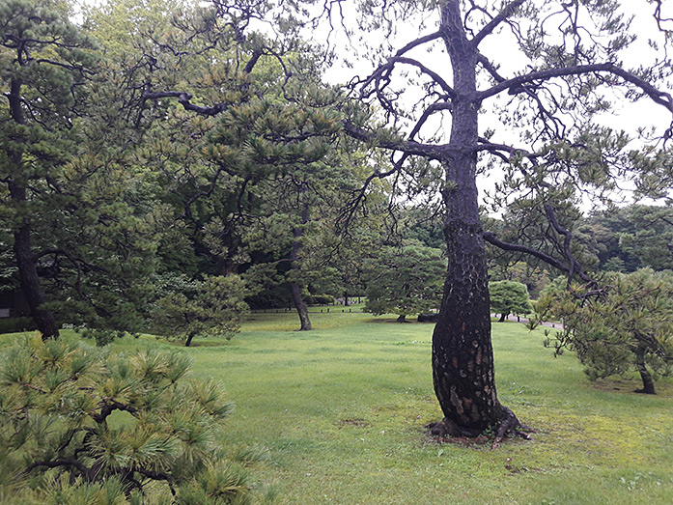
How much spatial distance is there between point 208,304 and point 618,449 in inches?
431

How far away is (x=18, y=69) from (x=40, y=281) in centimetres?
346

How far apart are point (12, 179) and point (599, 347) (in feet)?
27.0

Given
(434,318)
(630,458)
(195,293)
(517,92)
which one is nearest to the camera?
(630,458)

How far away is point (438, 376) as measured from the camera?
201 inches

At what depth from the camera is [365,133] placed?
4.86m

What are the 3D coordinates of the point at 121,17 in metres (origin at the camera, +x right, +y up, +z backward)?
(-11.22, 12.22, -22.36)

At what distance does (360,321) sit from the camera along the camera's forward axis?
2234cm

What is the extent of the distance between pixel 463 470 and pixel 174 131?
17.3ft

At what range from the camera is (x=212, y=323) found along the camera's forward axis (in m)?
12.8

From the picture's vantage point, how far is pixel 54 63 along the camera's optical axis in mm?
6703

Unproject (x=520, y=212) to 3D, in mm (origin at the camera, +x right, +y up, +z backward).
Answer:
(2244, 482, -5223)

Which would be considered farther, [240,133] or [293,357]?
[293,357]

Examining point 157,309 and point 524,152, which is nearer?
point 524,152

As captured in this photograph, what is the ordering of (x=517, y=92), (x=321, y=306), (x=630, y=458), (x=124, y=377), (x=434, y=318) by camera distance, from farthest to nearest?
(x=321, y=306) > (x=434, y=318) > (x=517, y=92) > (x=630, y=458) > (x=124, y=377)

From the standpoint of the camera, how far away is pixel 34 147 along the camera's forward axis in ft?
21.1

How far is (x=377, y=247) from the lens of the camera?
19469mm

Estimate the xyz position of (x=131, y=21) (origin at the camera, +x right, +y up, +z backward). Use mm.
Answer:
(-10485, 11821, -21984)

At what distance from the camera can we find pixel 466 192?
5.25m

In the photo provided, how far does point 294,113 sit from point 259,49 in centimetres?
169

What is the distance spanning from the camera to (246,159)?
12.4 ft

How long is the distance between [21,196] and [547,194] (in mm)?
7698

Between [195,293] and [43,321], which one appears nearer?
[43,321]
